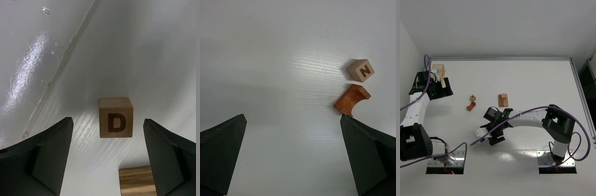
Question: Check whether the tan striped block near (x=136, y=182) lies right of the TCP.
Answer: Yes.

